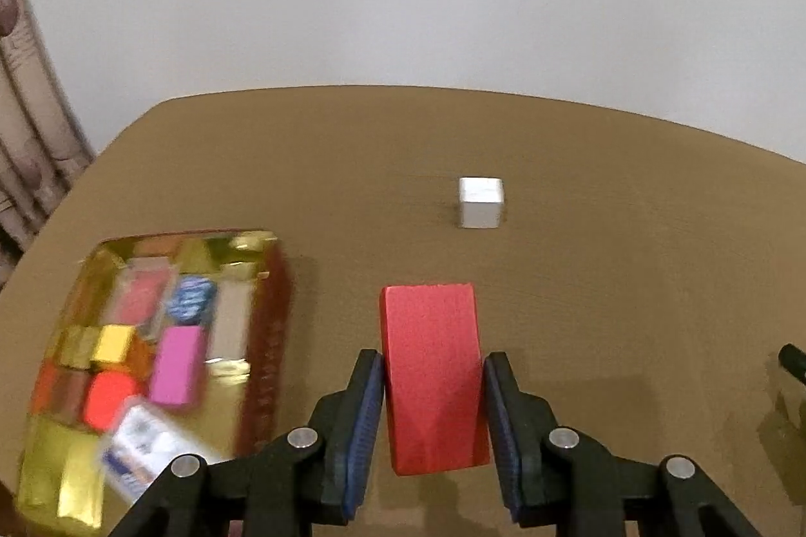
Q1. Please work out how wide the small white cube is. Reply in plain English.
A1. The real width of the small white cube is roughly 34 millimetres.

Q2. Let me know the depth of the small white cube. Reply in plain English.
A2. From the viewpoint of this photo, the small white cube is 295 millimetres away.

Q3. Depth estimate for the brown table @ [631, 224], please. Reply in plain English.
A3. Seen from the camera, the brown table lies at a depth of 319 millimetres.

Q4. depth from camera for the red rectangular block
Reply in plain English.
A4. The camera is separated from the red rectangular block by 111 millimetres.

